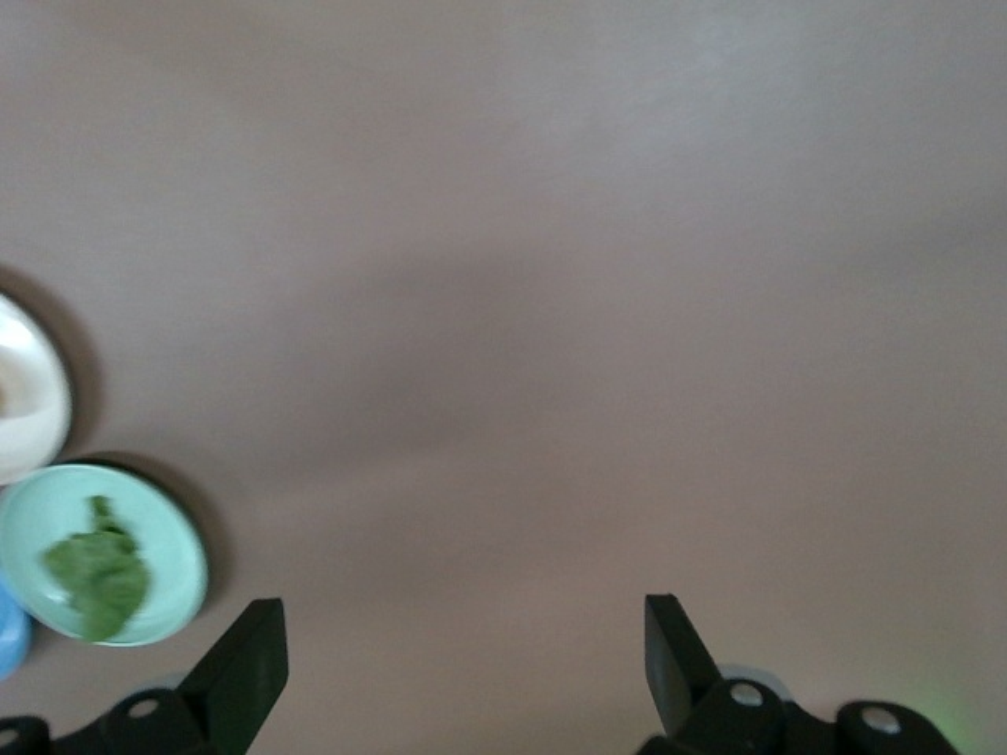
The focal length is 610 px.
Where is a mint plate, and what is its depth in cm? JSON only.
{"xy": [165, 535], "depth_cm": 58.1}
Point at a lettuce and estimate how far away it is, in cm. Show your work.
Location: (99, 573)
Opposite edges: (62, 587), (138, 549)
Span in pixels = √((138 − 62)² + (587 − 549)²) = 85 px
Actual span ≈ 8.6 cm
Distance from the camera = focal length × actual span / span in pixels = 610 × 8.6 / 85 = 61.7 cm
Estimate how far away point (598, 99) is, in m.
0.454
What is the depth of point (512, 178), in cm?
47.4
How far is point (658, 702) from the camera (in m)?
0.135
